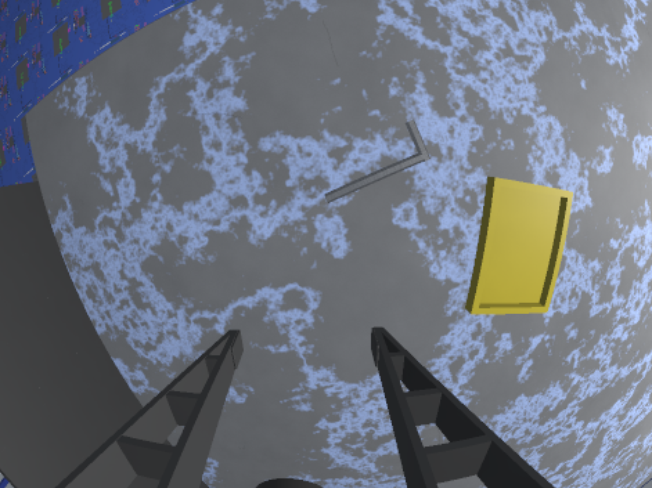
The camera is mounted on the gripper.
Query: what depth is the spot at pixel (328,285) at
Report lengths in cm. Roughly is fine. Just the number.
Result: 23
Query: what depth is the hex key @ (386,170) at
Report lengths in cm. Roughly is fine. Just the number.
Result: 20
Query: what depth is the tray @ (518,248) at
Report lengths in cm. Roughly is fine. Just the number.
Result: 22
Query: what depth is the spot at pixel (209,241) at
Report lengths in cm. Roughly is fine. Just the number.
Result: 22
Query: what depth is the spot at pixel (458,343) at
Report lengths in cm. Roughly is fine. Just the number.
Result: 24
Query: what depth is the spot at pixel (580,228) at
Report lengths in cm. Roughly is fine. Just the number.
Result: 22
